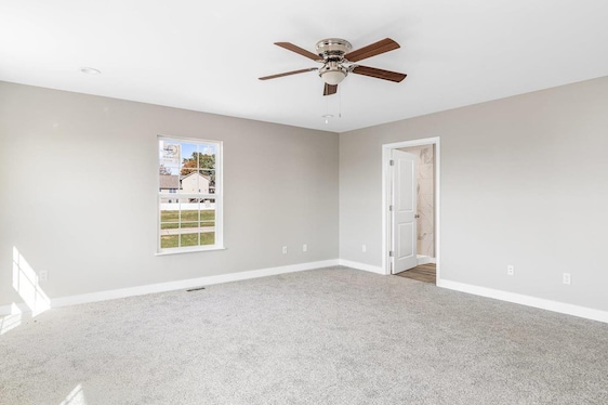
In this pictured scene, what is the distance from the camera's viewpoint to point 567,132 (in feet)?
11.7

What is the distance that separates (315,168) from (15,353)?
454 centimetres

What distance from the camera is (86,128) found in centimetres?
408

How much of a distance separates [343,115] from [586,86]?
2.81 meters

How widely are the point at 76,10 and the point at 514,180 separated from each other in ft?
14.7

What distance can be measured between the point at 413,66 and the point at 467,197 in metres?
2.09

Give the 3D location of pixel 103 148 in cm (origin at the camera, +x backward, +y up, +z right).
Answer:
(-418, 64, -241)

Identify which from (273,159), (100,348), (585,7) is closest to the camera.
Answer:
(585,7)

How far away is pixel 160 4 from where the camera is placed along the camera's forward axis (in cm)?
225

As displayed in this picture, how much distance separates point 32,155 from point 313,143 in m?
3.88

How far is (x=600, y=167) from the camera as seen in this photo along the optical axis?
3.36 metres

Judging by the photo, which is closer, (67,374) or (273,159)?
(67,374)

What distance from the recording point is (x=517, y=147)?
13.0 ft

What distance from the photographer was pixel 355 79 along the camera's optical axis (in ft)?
11.6

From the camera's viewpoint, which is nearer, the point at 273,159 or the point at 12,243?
the point at 12,243

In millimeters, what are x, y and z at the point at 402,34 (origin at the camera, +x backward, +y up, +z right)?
(-2568, 1259, 746)

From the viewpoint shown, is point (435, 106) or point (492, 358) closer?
point (492, 358)

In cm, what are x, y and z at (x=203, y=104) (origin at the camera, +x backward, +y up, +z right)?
(-450, 127, -130)

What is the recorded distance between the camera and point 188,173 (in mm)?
4872

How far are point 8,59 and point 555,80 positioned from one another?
206 inches

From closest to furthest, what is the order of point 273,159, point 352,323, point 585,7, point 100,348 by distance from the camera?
point 585,7 < point 100,348 < point 352,323 < point 273,159

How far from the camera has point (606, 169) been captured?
3322 millimetres

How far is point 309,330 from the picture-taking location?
3145 mm
